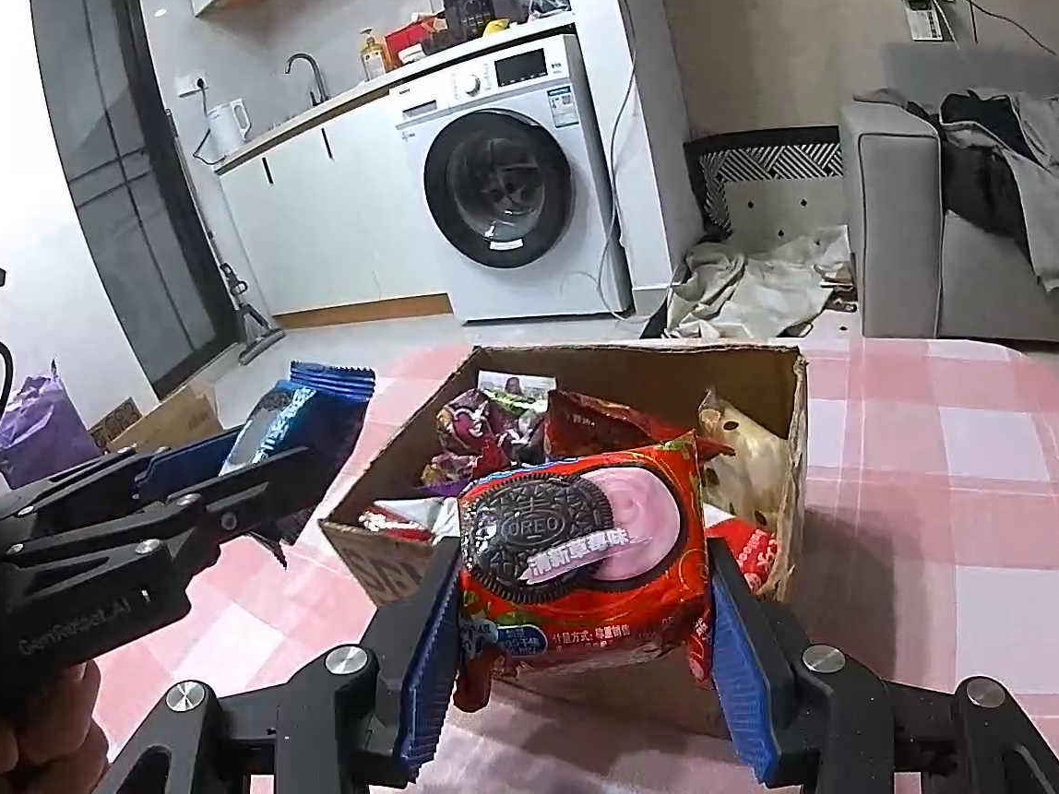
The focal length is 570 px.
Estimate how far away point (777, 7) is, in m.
1.644
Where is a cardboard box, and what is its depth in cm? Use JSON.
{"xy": [169, 411], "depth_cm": 133.8}
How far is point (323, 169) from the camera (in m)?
2.132
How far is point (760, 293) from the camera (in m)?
1.845
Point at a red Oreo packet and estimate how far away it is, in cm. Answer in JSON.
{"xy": [583, 551], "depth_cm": 10.5}
